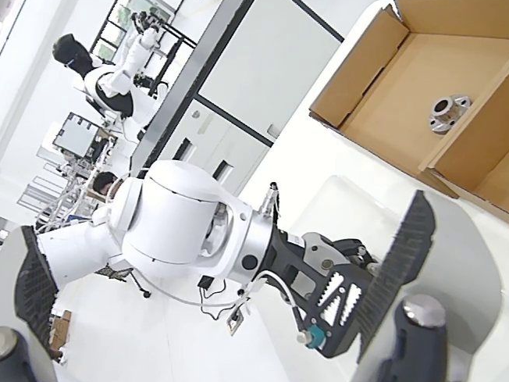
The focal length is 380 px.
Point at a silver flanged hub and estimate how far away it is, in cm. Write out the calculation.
Location: (446, 112)
Endpoints: (430, 129), (460, 96)
Apparent size = √((460 - 430)² + (129 - 96)²) = 45 px
Real size ≈ 5.4 cm
Distance = focal length · real size / apparent size = 380 · 5.4 / 45 = 45.6 cm
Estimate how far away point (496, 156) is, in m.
0.39
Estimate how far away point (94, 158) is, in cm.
398.1
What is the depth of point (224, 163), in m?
1.07
